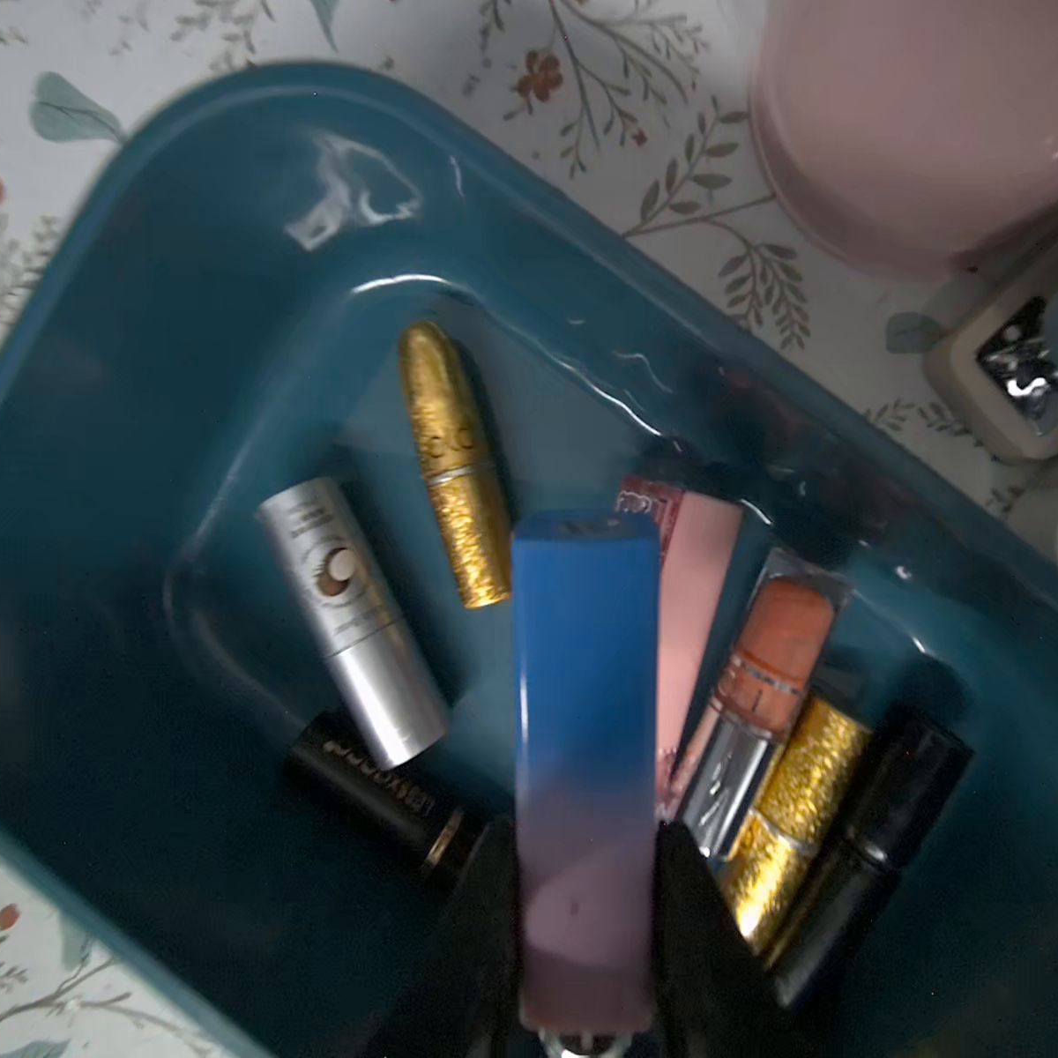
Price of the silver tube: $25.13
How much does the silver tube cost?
$25.13
Tell me the distance from the viewpoint to the silver lipstick near (354, 623).
158 mm
Give me the depth of the pink cup near (967, 121).
105 mm
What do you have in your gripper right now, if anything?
I'm holding a long tube that fades from blue to pink.
Before I do anything, I need to know how wide the gold lipstick near (456, 469) is.
20 mm
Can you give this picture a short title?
Cosmetic tubes in a teal bin
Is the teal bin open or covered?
The teal bin is open, with no lid over it.
